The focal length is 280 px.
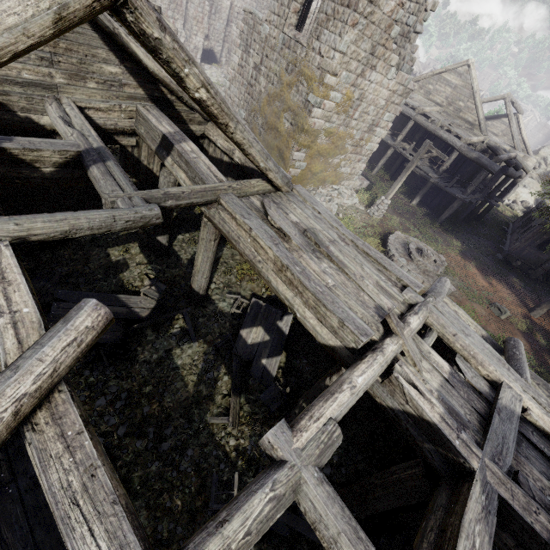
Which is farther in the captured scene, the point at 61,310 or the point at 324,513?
the point at 61,310

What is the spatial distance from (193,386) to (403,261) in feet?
35.5

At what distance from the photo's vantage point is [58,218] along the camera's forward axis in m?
4.13

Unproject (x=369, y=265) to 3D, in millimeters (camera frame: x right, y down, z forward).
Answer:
(2243, -233, 6496)

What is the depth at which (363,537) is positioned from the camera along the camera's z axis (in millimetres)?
2729

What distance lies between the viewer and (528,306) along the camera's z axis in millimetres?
15789

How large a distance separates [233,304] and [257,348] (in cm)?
186

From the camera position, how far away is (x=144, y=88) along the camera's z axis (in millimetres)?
7902

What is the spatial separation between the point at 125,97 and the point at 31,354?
7.95 meters

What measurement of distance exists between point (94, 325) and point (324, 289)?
362 centimetres

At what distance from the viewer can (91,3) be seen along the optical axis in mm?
2889

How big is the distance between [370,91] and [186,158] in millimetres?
11030

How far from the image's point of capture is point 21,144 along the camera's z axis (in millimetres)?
5008

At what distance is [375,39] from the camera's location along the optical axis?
1130 cm

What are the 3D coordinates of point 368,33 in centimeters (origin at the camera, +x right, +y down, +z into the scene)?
(371, -964, 1095)

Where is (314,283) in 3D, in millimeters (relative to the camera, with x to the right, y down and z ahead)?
(734, 153, 5164)

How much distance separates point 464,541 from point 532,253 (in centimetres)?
2241

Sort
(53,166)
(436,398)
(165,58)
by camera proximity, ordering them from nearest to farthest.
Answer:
(165,58), (436,398), (53,166)

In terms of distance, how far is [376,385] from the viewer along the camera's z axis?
4.64 metres

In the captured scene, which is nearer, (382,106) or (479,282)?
(382,106)

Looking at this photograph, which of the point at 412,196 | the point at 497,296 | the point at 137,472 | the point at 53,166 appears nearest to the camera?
the point at 53,166

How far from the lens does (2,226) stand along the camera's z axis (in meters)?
3.72

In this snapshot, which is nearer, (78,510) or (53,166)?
(78,510)
